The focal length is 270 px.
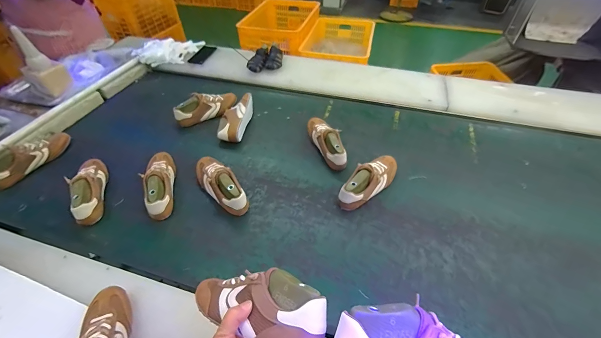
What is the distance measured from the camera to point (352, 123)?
101.2 centimetres

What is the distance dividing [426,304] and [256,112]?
0.839 metres

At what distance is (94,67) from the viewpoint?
3.923 ft

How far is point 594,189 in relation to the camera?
2.634 ft

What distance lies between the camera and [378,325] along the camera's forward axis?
31.2cm

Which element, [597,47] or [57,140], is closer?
[57,140]

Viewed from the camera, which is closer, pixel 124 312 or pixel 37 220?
pixel 124 312

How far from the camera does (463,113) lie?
1.035 meters

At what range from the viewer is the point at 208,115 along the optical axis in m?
1.032

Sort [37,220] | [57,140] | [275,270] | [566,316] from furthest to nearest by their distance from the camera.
[57,140] > [37,220] > [566,316] > [275,270]

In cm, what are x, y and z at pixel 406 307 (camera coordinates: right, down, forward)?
(12.9, 16.8, 32.8)

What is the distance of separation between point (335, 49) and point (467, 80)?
947 mm

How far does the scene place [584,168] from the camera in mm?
866

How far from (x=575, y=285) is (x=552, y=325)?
0.123 m

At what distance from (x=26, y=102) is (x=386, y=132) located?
4.564ft

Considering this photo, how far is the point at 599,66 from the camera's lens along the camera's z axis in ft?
4.443

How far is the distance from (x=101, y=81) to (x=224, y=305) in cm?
116.8

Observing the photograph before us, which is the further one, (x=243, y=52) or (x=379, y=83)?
(x=243, y=52)

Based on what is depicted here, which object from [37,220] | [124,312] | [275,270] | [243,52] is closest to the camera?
[275,270]

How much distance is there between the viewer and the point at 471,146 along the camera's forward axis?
0.941m

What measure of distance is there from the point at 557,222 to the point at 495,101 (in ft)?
1.632

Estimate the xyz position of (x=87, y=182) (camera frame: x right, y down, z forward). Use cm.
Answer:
(-59.0, 3.7, 75.0)

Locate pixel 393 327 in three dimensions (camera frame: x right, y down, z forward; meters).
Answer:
(0.108, 0.183, 0.313)
